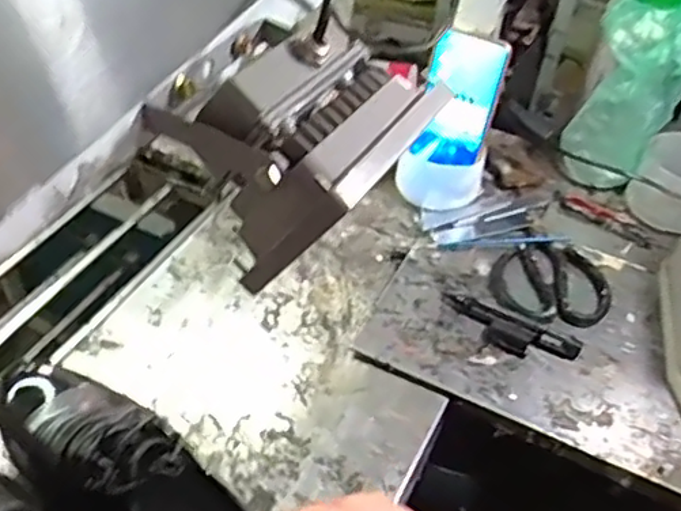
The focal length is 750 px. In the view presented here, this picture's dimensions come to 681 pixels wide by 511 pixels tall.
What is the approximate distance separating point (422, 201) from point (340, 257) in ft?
0.36

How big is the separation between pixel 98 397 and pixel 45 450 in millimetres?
56

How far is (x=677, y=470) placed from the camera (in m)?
0.58

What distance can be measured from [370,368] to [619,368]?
217mm

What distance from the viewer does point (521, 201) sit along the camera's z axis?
2.610 feet

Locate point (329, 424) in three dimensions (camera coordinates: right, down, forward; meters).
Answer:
(-0.009, 0.135, 0.594)

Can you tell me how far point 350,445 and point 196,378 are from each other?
0.455 feet

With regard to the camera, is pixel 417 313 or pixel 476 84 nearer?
pixel 417 313

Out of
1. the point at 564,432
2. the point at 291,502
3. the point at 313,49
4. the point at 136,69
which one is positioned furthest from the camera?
the point at 136,69

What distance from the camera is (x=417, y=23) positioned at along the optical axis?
53.10 inches

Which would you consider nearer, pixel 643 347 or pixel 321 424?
pixel 321 424

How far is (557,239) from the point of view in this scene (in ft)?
2.50

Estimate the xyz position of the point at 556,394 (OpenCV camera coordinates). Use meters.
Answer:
(0.181, 0.117, 0.627)

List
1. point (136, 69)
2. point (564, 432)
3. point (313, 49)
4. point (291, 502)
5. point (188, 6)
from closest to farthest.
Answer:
1. point (313, 49)
2. point (291, 502)
3. point (564, 432)
4. point (188, 6)
5. point (136, 69)

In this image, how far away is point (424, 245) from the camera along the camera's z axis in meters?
0.74

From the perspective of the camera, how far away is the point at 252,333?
657 mm

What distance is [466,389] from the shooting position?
621 millimetres

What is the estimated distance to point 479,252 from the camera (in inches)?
29.14

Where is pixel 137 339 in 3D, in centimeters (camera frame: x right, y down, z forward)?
(-17.4, 7.2, 64.4)

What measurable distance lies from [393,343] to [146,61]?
356 mm

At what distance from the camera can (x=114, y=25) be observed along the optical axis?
0.72 metres

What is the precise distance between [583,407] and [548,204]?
9.86 inches

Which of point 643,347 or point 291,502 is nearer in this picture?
point 291,502
